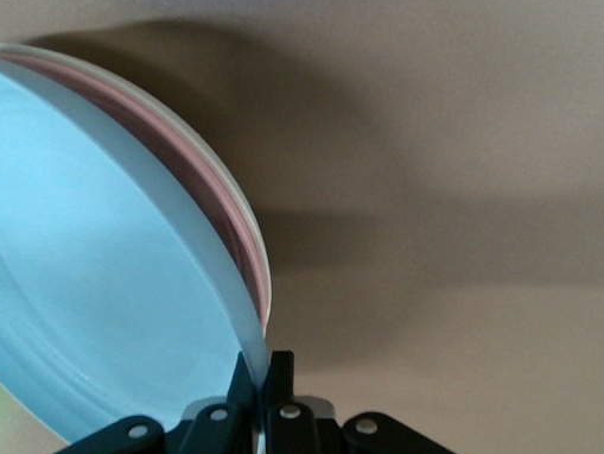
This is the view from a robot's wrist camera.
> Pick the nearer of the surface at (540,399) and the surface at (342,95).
The surface at (342,95).
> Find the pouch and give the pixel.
Not in frame.
